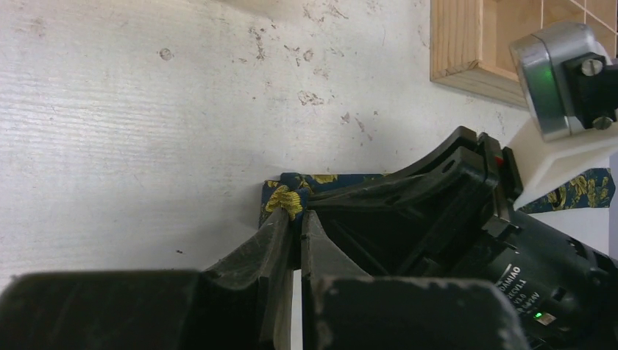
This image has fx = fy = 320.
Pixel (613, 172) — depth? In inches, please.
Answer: 22.8 inches
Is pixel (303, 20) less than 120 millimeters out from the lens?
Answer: no
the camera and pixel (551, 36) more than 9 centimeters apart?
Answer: yes
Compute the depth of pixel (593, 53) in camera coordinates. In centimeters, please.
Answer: 11.0 centimeters
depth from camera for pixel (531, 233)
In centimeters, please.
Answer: 15.3 centimeters
